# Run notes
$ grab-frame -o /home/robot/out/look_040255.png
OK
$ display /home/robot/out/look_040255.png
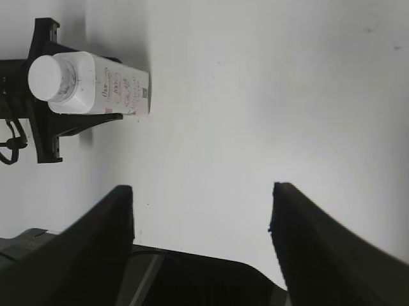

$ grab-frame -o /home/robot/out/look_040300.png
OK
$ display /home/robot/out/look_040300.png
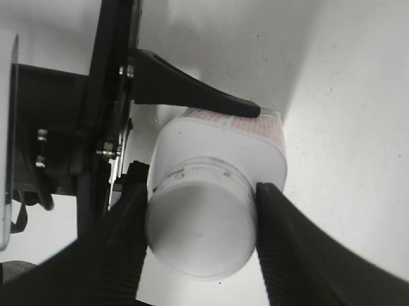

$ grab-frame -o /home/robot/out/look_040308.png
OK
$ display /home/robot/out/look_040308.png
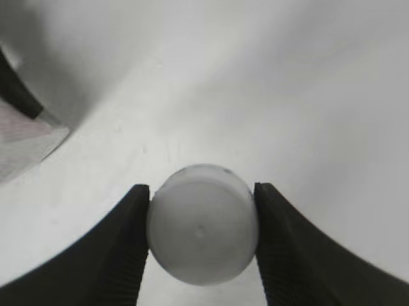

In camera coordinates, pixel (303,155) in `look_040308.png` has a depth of 257 millimeters.
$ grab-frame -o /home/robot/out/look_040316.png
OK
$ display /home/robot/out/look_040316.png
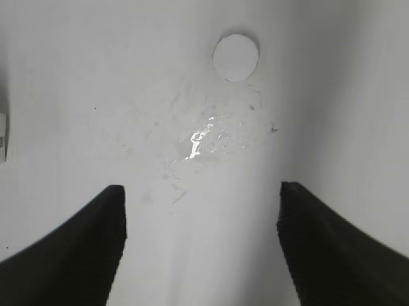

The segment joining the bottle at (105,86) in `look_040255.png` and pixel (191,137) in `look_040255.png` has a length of 113 millimeters.
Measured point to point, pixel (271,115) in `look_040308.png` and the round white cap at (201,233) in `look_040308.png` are 164 millimeters apart.
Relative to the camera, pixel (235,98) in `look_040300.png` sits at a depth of 168 millimeters.
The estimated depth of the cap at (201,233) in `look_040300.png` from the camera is 106 millimeters.
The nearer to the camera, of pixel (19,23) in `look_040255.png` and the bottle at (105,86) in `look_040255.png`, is the bottle at (105,86) in `look_040255.png`.
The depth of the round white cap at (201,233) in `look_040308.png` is 105 millimeters.
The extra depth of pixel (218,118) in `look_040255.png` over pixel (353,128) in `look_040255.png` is 47 millimeters.
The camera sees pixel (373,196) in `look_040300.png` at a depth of 221 millimeters.
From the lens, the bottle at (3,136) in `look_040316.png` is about 320 millimeters away.
